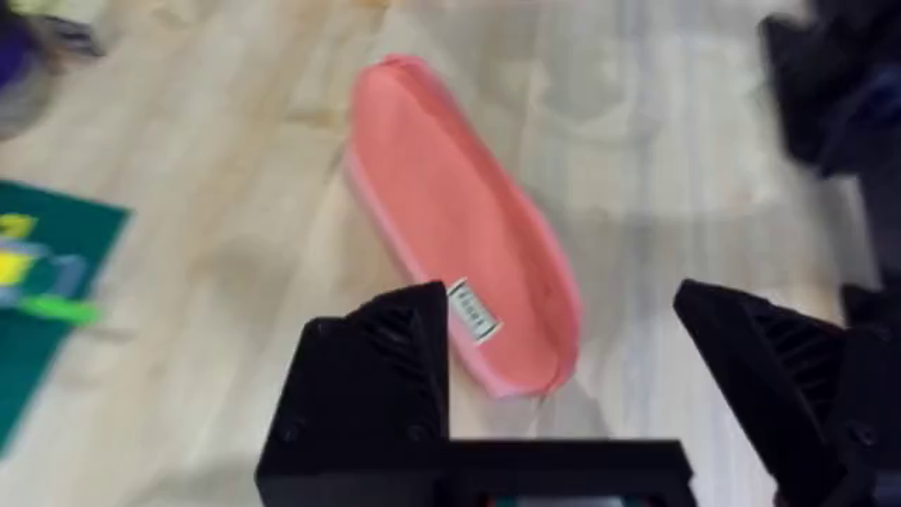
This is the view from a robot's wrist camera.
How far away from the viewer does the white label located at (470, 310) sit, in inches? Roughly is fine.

12 inches

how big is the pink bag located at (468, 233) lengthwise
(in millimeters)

222 millimeters

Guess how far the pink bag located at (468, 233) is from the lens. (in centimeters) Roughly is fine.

30 centimeters

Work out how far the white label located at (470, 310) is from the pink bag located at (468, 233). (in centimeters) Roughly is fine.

5 centimeters

